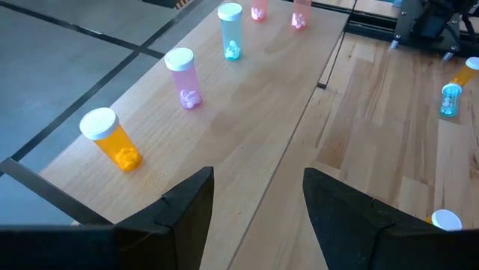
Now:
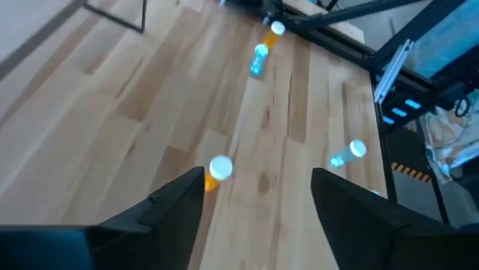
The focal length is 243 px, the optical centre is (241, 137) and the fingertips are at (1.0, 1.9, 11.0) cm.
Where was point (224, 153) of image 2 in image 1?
[430, 204]
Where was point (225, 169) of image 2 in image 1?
[451, 222]
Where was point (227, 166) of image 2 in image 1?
[453, 220]
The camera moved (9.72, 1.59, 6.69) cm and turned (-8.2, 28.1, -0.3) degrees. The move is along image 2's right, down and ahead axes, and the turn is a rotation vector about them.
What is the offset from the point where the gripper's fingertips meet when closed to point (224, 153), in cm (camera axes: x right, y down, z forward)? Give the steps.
In image 1: (430, 204)
Lens distortion: small
With the camera's turn undone = (430, 204) rotated by (8.2, -28.1, 0.3) degrees = (280, 158)
Parallax in x = 280 - 224 = 56 px
Pixels from centre = 280 - 241 = 39 px
Depth = (focal length × move right - pixels from centre × move ahead) / parallax = (243 × 9.72 - 39 × 6.69) / 56 = (2361.96 - 260.91) / 56 = 2101.05 / 56 = 37.5 cm
Right of the camera = (x - centre x) × depth / focal length = (224 - 241) × 37.5 / 243 = -2.6 cm
Down from the camera = (y - centre y) × depth / focal length = (153 - 137) × 37.5 / 243 = 2.5 cm
Offset = (right, down, depth) - fingertips = (-2.6, 2.5, 37.5) - (1.0, 1.9, 11.0) = (-3.6, 0.6, 26.5) cm
If I closed now, would that point be between the fingertips? no
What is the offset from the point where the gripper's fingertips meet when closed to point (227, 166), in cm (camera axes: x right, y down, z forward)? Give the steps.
In image 1: (453, 220)
Lens distortion: small
With the camera's turn undone = (453, 220) rotated by (8.2, -28.1, 0.3) degrees = (294, 169)
Parallax in x = 294 - 227 = 67 px
Pixels from centre = 294 - 241 = 53 px
Depth = (focal length × move right - pixels from centre × move ahead) / parallax = (243 × 9.72 - 53 × 6.69) / 67 = (2361.96 - 354.57) / 67 = 2007.39 / 67 = 30.0 cm
Right of the camera = (x - centre x) × depth / focal length = (227 - 241) × 30.0 / 243 = -1.7 cm
Down from the camera = (y - centre y) × depth / focal length = (166 - 137) × 30.0 / 243 = 3.6 cm
Offset = (right, down, depth) - fingertips = (-1.7, 3.6, 30.0) - (1.0, 1.9, 11.0) = (-2.7, 1.7, 19.0) cm
If I closed now, would that point be between the fingertips? no
